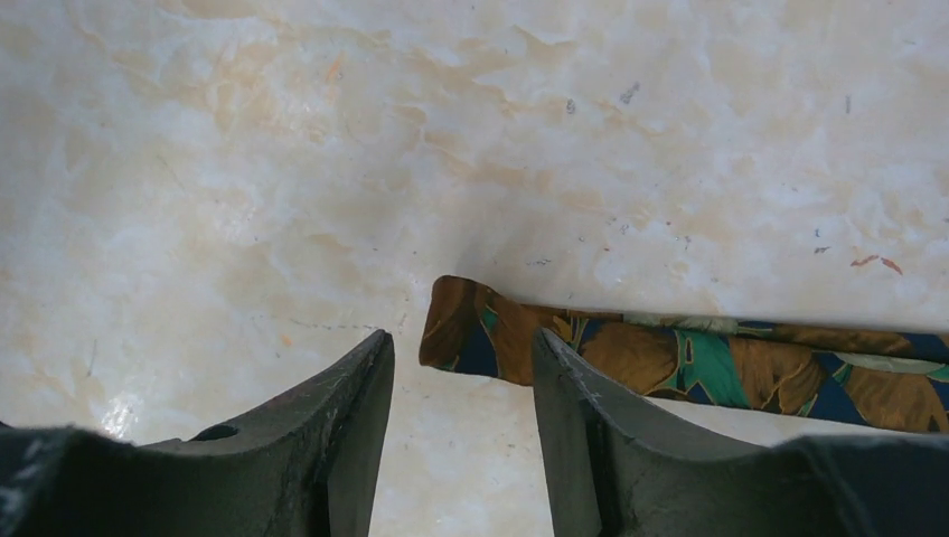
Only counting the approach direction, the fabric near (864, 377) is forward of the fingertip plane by 0.016m.
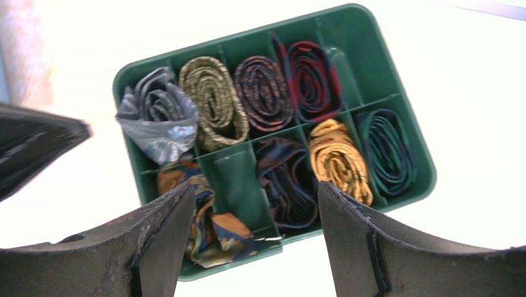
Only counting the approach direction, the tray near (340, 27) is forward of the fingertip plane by 0.256m.
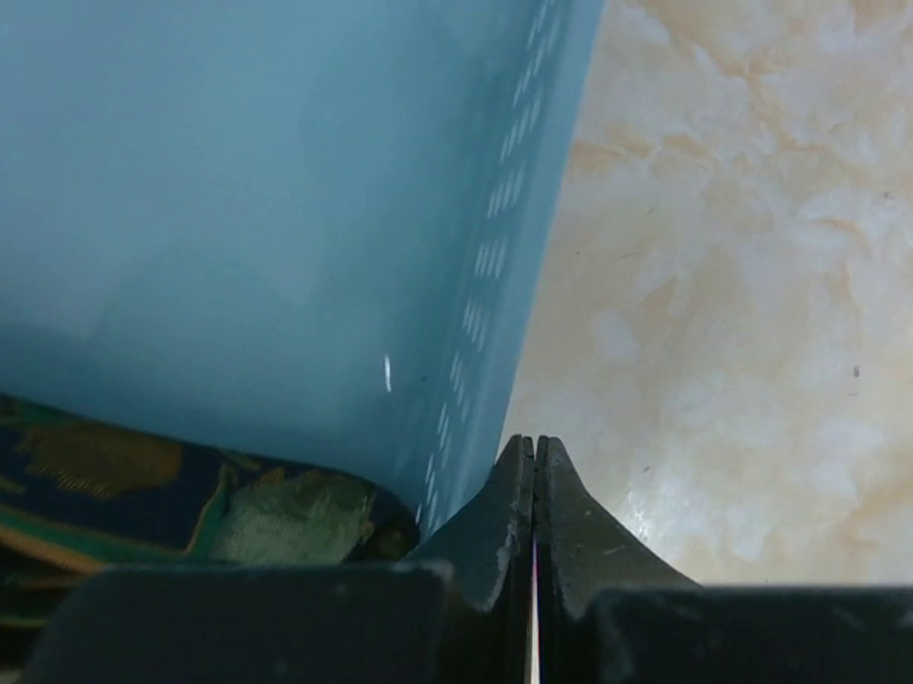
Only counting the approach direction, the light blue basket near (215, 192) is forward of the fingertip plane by 0.081m.
